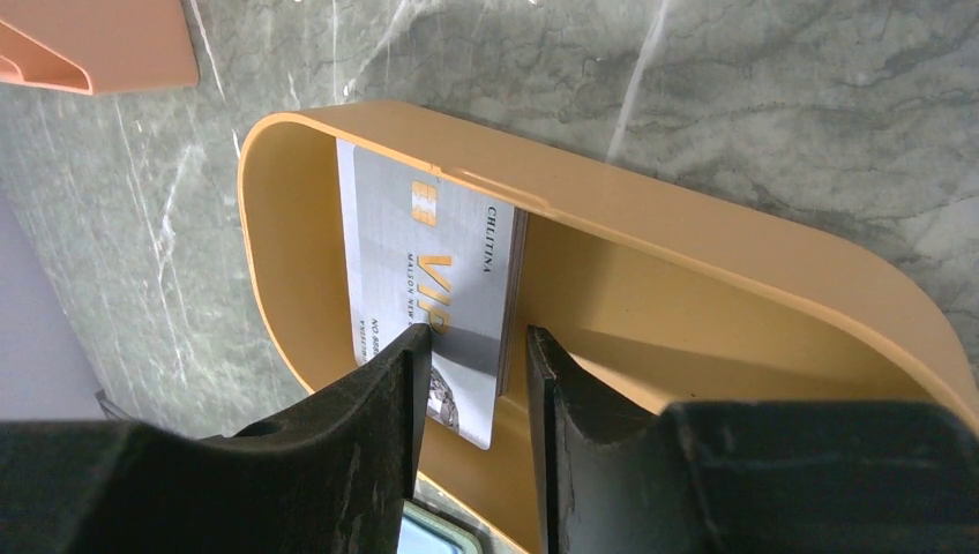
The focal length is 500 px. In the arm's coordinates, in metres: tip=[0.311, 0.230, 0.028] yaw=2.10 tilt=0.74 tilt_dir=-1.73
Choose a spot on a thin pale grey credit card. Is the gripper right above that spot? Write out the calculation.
Thin pale grey credit card: pixel (433, 236)
Where the gripper would land: (479, 337)
Offset right in the image ~ -0.009 m
Offset up in the image ~ 0.033 m
Image right, in the arm's axes = (cos(yaw), sin(yaw)) = (cos(2.10), sin(2.10)) = (-0.505, 0.863)
Image up, in the arm's axes = (-sin(yaw), cos(yaw)) = (-0.863, -0.505)
Move = offset right * image right + offset up * image up = -0.009 * (-0.505, 0.863) + 0.033 * (-0.863, -0.505) = (-0.024, -0.024) m
Target = tip + move = (0.311, 0.230) + (-0.024, -0.024) = (0.287, 0.206) m
Distance to move = sqrt((-0.024)**2 + (-0.024)**2) = 0.034 m
Lined up (within 0.02 m)? 0.034 >= 0.02, so no
